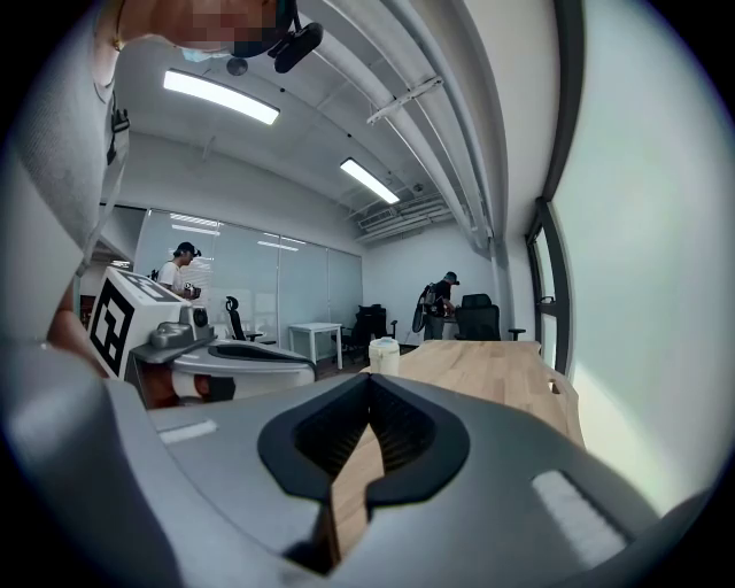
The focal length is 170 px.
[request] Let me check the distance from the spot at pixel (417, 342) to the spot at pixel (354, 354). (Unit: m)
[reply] Just about 1.37 metres.
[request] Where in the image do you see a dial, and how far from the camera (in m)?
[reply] I don't see the dial anywhere in the frame.
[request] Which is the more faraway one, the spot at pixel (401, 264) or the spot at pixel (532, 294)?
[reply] I'd go with the spot at pixel (401, 264).
